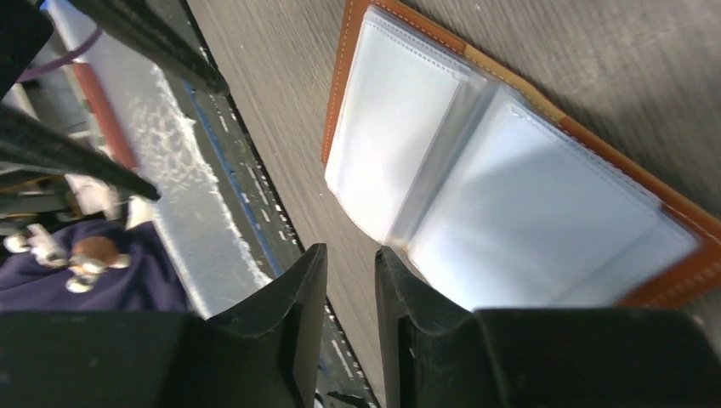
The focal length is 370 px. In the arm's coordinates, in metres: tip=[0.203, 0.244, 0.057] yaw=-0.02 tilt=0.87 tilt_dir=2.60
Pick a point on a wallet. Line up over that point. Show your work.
Wallet: pixel (531, 221)
Going straight down, the gripper lands at: (408, 219)
Error right in the picture ~ 0.055 m
Error up in the picture ~ 0.023 m
Picture right, in the arm's axes = (cos(yaw), sin(yaw)) = (cos(-0.02), sin(-0.02)) = (1.000, -0.020)
Picture up, in the arm's axes = (-sin(yaw), cos(yaw)) = (0.020, 1.000)
Move = error right * picture right + error up * picture up = 0.055 * (1.000, -0.020) + 0.023 * (0.020, 1.000) = (0.055, 0.022) m
New position = tip + move = (0.203, 0.244) + (0.055, 0.022) = (0.258, 0.266) m
Distance to move = sqrt(0.055**2 + 0.022**2) = 0.059 m
Lined up already (within 0.02 m)? 0.059 >= 0.02, so no
